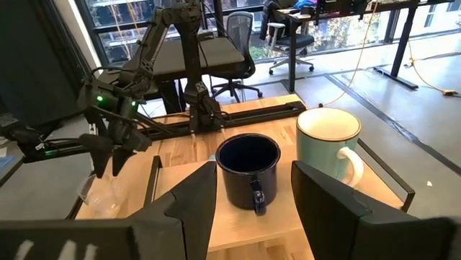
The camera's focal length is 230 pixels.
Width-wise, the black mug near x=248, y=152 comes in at 82 mm.
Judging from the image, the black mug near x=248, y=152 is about 124 mm long.
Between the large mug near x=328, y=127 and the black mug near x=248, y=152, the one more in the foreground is the large mug.
